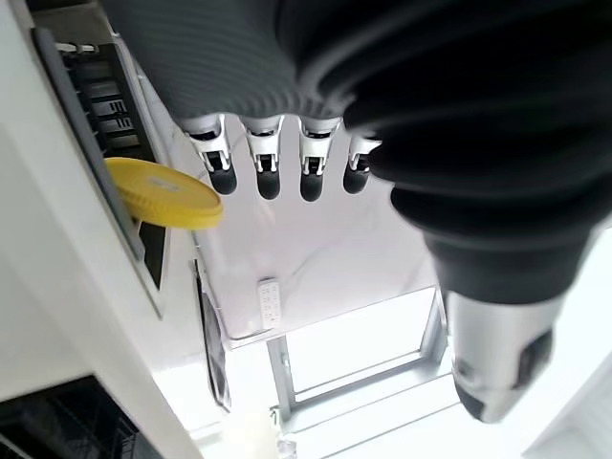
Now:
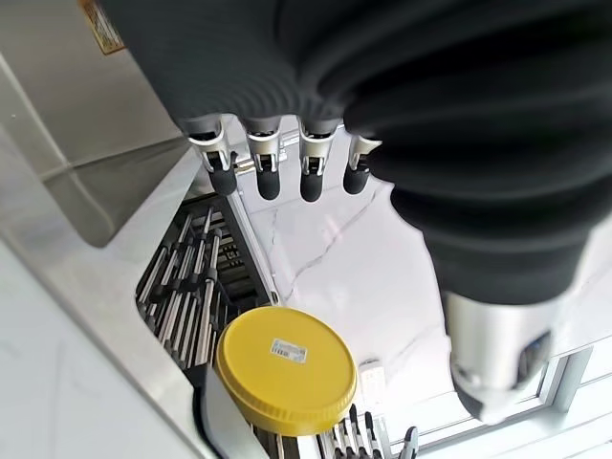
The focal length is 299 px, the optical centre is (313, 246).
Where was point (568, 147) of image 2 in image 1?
on the gripper
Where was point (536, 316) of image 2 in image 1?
on the gripper
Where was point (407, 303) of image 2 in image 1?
[304, 219]
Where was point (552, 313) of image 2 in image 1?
on the gripper
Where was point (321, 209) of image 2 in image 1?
hidden
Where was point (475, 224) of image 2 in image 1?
on the gripper
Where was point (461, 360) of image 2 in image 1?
on the gripper
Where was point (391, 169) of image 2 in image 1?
on the gripper
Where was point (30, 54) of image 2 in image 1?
out of view
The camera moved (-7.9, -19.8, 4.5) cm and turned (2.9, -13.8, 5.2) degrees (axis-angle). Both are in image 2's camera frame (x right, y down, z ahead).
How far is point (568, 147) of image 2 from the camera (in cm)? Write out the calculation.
Match in image 1: it moves with the camera, so can't triangulate
Depth ~ 4.6 cm
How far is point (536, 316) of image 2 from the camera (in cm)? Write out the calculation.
Match in image 1: it moves with the camera, so can't triangulate
Depth ~ 6.8 cm
